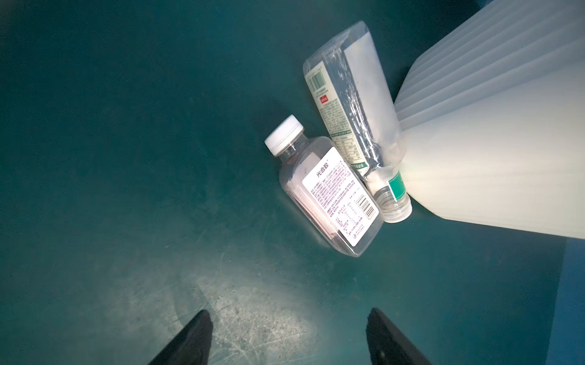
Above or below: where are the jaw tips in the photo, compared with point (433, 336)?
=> above
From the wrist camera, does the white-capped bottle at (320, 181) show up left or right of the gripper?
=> right
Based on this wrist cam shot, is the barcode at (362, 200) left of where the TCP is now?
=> nope
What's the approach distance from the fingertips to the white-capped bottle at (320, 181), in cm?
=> 13.0 centimeters
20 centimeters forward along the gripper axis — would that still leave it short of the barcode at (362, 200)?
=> nope
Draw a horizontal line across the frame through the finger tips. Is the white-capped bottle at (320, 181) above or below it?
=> above
